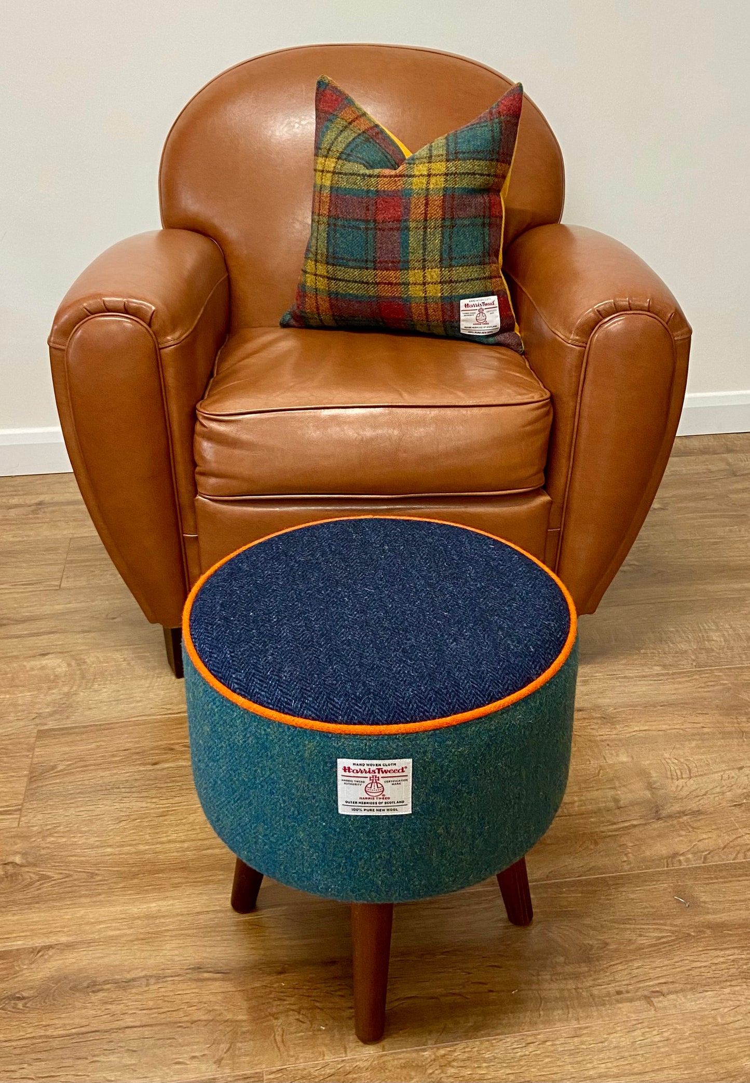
In this image, the depth of the leather chair backrest is roughly 2.44 m.
In this image, the depth of the plaid tweed cushion at <408, 225> is roughly 2.25 m.
In this image, the depth of the leather chair armrest at <140, 398> is roughly 2.03 m.
